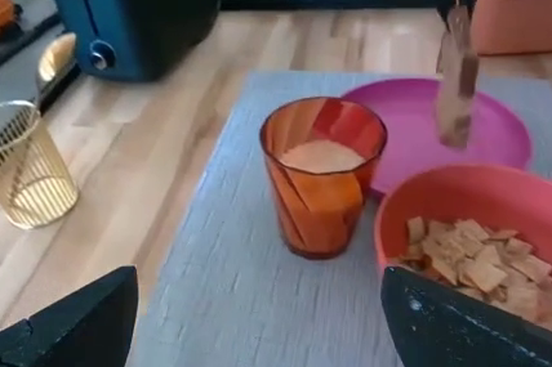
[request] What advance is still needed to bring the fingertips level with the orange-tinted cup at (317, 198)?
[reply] Looks like 18.0 cm.
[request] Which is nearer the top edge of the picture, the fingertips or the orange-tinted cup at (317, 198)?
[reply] The orange-tinted cup at (317, 198) is nearer the top of the picture than the fingertips.
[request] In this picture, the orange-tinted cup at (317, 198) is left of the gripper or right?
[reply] My answer: right.
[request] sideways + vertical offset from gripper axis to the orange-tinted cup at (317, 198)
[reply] It's 5.5 cm right and 3.6 cm down in the gripper's frame.
